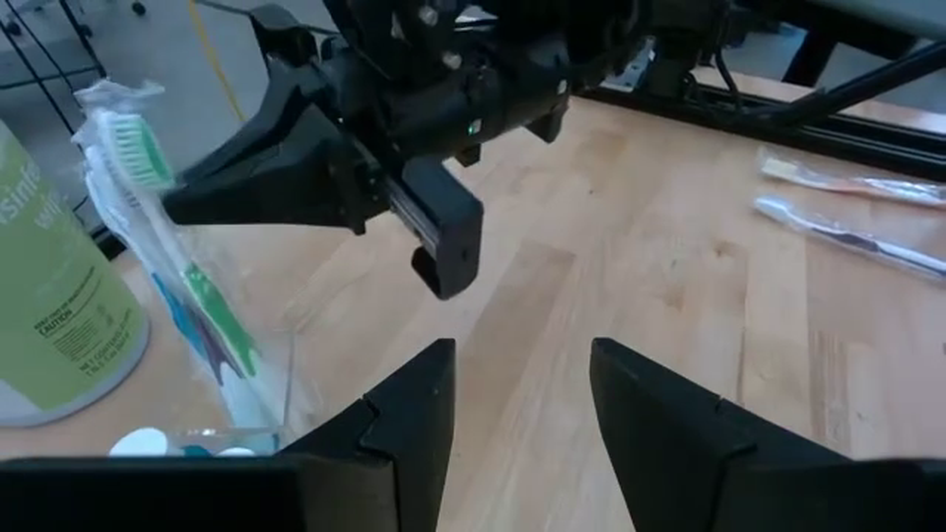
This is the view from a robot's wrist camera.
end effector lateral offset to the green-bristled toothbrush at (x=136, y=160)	Left 14.1 centimetres.
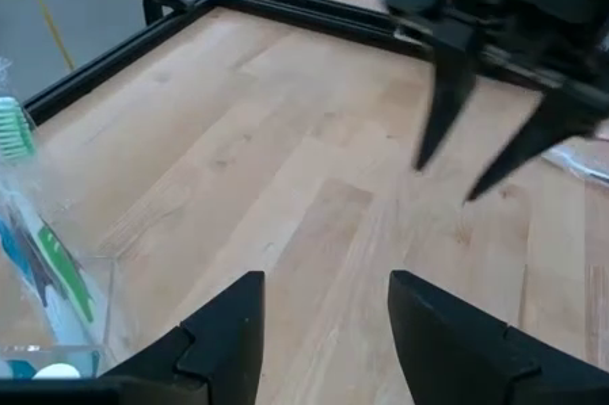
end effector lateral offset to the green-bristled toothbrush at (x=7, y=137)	Left 12.8 centimetres.
